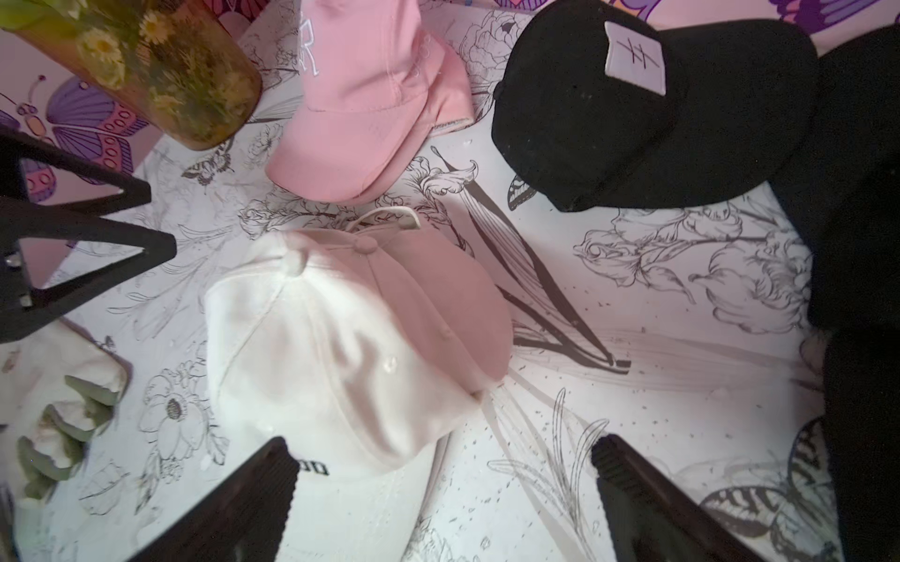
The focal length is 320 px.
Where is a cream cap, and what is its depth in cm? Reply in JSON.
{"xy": [341, 340], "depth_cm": 14.9}
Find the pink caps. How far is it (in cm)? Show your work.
Pixel: (359, 111)
Edge pixels: (302, 87), (472, 122)
Span in the image = sqrt((472 - 302)^2 + (122 - 87)^2) = 174 px
Physical span: about 16.3 cm
Depth = focal length * physical span / span in the image = 320 * 16.3 / 174 = 30.0 cm
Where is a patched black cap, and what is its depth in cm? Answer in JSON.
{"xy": [608, 132], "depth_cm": 21.4}
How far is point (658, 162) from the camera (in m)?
0.228
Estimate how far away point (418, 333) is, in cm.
16.2
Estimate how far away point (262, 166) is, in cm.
38.4
